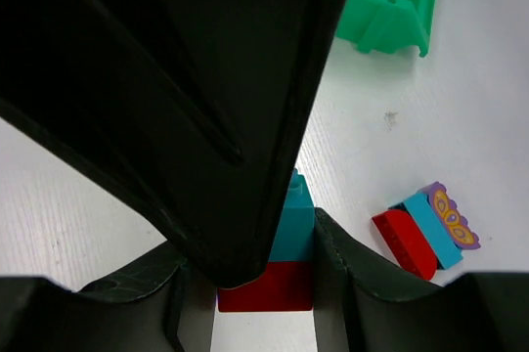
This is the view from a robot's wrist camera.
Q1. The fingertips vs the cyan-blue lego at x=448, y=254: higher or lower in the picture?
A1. higher

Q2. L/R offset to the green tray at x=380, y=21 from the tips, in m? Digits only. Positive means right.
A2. 0.101

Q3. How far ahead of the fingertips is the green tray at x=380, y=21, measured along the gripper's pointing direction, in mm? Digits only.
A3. 231

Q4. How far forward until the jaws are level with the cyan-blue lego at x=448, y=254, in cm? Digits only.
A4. 6.3

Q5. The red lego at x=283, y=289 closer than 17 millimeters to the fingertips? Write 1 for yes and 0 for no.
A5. 0

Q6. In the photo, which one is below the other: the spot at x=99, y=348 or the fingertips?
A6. the spot at x=99, y=348

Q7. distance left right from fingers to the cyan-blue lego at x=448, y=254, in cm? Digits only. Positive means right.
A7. 14.7

